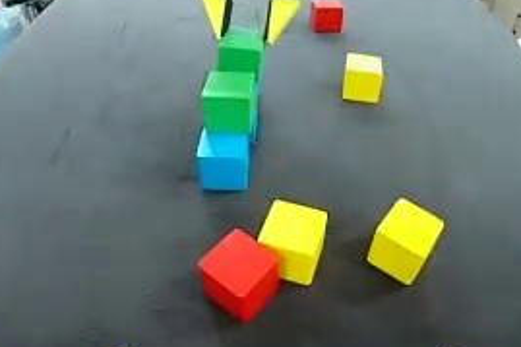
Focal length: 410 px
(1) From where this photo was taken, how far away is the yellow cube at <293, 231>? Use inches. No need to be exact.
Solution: 8 inches
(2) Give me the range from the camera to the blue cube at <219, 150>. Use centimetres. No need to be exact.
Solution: 25 centimetres
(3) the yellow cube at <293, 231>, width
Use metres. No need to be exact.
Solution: 0.03 metres
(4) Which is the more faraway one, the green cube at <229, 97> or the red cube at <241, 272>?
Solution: The green cube
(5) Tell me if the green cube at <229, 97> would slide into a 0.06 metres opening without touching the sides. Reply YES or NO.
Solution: YES
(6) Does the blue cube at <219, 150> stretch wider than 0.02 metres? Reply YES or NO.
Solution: YES
